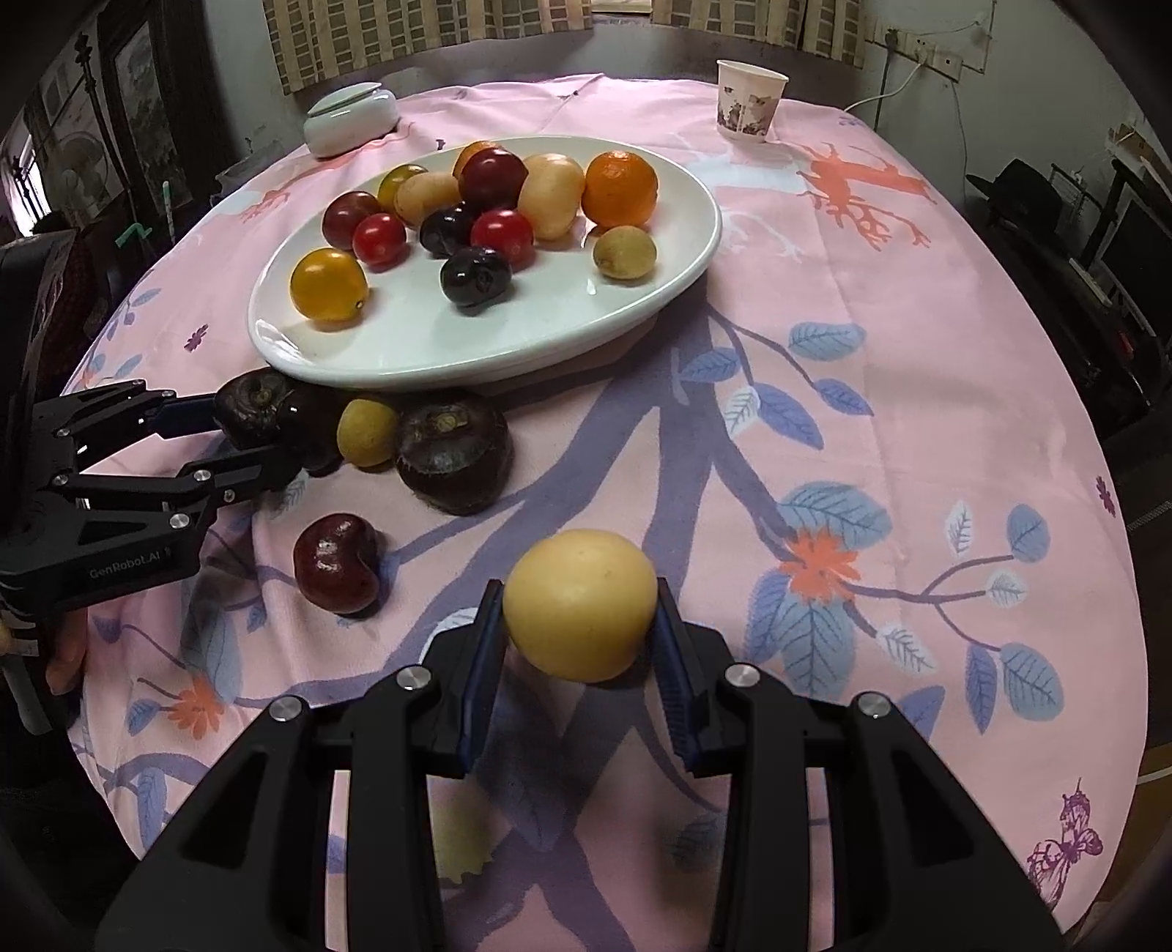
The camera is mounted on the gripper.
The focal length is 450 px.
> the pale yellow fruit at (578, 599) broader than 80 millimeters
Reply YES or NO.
NO
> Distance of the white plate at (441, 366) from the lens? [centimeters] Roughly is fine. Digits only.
13
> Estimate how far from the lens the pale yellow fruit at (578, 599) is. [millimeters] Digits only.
96
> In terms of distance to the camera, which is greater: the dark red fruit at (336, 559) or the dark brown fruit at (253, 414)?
dark brown fruit
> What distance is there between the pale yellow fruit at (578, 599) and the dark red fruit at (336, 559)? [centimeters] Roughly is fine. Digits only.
8
